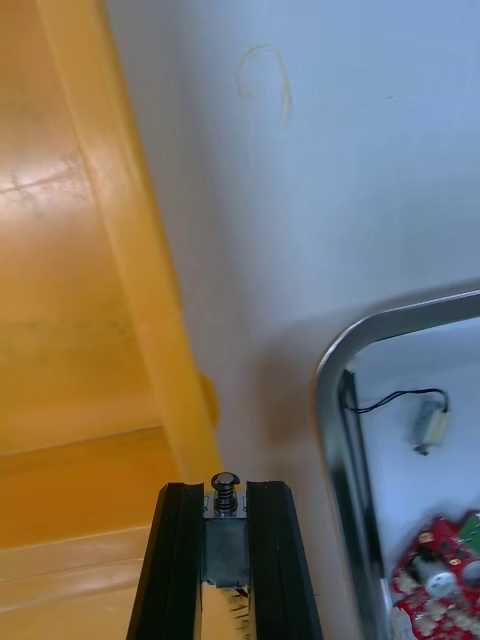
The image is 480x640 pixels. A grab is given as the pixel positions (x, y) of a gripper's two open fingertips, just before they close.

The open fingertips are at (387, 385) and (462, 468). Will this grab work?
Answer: Yes

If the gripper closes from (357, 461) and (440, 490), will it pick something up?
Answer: No

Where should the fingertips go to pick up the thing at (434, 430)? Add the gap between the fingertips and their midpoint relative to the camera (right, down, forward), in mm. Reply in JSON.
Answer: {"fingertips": [[398, 417], [452, 434]], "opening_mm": 32, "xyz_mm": [103, 61, 205]}

